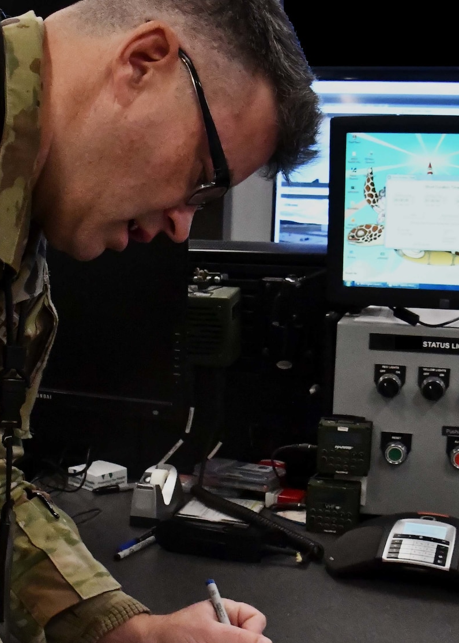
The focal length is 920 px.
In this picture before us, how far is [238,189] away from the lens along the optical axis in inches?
169

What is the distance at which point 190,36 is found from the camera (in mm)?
927

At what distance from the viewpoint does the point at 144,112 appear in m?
0.92

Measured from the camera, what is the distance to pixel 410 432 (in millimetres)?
1480

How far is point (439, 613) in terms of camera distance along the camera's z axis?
1180 millimetres

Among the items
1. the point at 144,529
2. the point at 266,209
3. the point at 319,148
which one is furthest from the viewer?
the point at 266,209

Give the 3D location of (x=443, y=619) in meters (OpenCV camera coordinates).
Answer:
(0.27, 0.37, 1.16)

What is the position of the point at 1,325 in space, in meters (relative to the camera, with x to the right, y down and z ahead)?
(-0.25, 0.00, 1.00)

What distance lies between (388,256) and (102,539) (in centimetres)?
64

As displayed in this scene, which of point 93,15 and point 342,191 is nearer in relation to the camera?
point 93,15

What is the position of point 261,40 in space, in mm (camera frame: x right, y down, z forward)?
(31, -283, 957)

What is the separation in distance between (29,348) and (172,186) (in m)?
0.27

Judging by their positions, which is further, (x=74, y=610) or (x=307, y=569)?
(x=307, y=569)

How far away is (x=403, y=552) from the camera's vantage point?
4.11 feet

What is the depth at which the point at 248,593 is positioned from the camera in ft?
3.99

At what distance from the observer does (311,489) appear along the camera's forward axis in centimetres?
144

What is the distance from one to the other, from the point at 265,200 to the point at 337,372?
9.32 ft

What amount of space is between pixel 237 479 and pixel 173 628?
645mm

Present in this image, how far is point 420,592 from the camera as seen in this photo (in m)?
1.24

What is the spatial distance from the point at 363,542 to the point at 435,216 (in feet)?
1.73

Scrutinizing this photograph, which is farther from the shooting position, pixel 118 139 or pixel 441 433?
pixel 441 433

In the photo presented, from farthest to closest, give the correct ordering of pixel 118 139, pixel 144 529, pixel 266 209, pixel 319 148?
pixel 266 209
pixel 144 529
pixel 319 148
pixel 118 139

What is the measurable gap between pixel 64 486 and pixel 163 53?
93cm
